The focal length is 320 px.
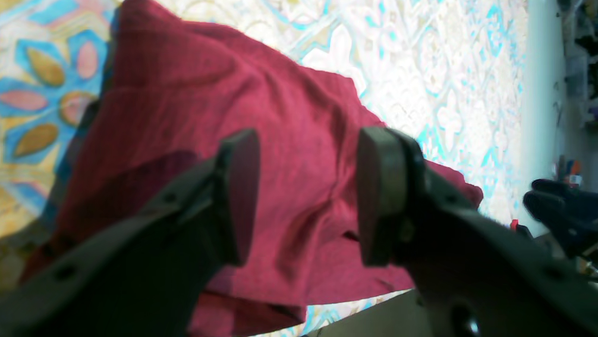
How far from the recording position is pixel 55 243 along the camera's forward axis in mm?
145

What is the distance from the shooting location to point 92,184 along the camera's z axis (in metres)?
0.142

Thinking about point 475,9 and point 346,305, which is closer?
point 346,305

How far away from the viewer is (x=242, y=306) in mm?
211

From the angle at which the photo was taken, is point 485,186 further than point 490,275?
Yes

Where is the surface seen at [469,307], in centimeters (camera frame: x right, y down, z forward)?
(3.7, 3.0, 6.7)

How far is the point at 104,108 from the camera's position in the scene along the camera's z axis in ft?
0.486

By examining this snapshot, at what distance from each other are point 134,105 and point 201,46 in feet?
0.141

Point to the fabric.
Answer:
[266, 106]

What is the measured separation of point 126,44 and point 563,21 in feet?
4.765

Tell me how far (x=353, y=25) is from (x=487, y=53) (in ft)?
1.255

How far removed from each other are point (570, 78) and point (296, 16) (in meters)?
1.410

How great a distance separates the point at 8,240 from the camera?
0.477ft

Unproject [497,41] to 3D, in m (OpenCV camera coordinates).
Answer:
(0.379, -0.241, 0.591)

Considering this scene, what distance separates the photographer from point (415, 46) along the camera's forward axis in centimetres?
38.0

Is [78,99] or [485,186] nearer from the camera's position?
[78,99]

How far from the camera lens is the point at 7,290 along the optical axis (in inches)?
5.70

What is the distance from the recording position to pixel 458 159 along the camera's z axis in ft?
1.539
